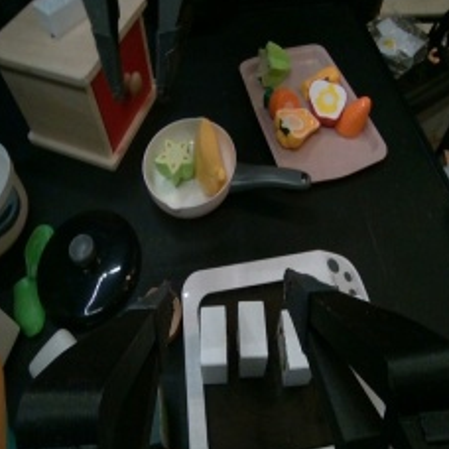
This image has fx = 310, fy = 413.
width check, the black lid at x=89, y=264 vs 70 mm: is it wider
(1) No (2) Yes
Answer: (2)
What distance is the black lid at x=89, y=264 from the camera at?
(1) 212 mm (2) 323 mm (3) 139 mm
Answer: (2)
